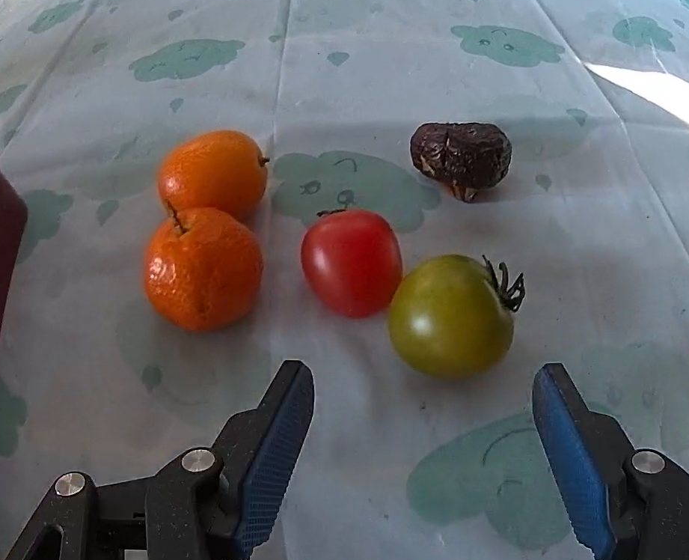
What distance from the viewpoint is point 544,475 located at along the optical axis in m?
0.123

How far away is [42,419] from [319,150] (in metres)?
0.157

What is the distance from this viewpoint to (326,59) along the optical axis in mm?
224

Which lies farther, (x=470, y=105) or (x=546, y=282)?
(x=470, y=105)

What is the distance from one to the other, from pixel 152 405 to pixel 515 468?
11.8cm

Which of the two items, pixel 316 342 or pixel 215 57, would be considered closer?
pixel 316 342

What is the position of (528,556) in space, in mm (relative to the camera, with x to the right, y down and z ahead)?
(51, 84, 112)

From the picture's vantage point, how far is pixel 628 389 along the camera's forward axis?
0.133 metres

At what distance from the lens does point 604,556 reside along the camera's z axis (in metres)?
0.058

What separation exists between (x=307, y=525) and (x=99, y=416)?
80mm

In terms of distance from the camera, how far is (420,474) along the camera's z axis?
0.127m

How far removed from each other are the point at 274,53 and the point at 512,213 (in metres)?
0.156

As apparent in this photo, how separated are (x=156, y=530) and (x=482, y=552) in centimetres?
9.5

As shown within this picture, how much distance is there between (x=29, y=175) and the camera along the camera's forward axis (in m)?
0.198

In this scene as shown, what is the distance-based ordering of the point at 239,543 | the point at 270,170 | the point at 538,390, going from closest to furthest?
1. the point at 239,543
2. the point at 538,390
3. the point at 270,170

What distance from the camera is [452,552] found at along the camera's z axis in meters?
0.115

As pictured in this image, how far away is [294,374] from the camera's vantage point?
111 mm

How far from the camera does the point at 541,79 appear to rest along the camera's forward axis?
0.211 meters

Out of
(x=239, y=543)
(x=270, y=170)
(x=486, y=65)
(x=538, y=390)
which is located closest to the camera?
(x=239, y=543)

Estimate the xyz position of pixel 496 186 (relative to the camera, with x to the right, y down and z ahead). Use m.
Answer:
(0.061, -0.038, 0.177)

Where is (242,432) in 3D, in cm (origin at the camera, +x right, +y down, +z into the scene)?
(-2.2, 3.1, 9.0)

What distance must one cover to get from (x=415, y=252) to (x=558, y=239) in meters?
0.057

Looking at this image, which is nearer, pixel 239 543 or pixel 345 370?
pixel 239 543
